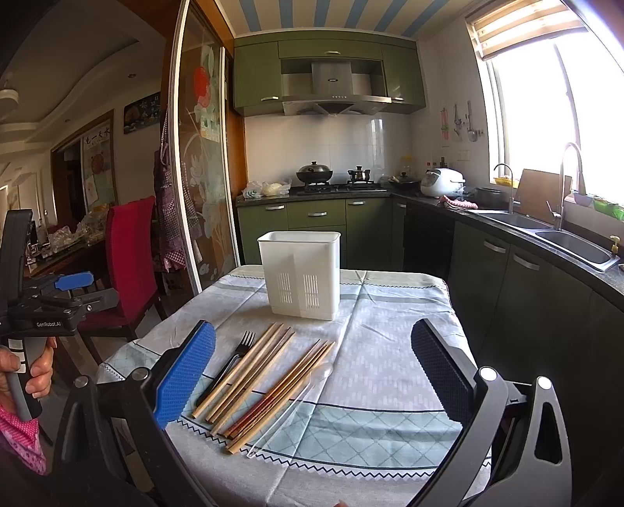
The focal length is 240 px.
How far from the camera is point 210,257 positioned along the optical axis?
132.2cm

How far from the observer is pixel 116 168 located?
6.863 feet

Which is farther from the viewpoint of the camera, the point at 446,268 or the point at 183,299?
the point at 183,299

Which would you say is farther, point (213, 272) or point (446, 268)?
point (213, 272)

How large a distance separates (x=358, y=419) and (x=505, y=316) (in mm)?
832

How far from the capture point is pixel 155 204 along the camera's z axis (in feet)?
3.889

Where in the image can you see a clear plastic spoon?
[296, 405]

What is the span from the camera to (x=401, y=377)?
0.295 metres

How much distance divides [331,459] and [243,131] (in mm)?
2511

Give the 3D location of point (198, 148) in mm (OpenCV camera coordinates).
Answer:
(-628, -614, 1147)

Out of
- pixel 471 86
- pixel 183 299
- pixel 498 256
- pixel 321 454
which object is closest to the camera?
pixel 321 454

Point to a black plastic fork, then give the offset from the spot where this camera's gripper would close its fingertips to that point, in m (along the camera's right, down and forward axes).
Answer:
[226, 364], offset (-0.133, 0.132, 0.206)

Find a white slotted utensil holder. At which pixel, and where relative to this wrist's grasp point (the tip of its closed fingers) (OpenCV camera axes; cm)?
(300, 271), offset (-1.8, -1.3, 29.2)

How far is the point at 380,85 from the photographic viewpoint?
5.796 feet

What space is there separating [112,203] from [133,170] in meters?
0.541

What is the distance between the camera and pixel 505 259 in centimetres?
68.8

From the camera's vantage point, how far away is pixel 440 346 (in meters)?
0.084

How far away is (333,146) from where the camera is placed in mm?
2208

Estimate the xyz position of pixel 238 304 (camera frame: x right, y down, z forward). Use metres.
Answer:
(-0.164, 0.105, 0.524)

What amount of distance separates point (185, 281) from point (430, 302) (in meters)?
1.504
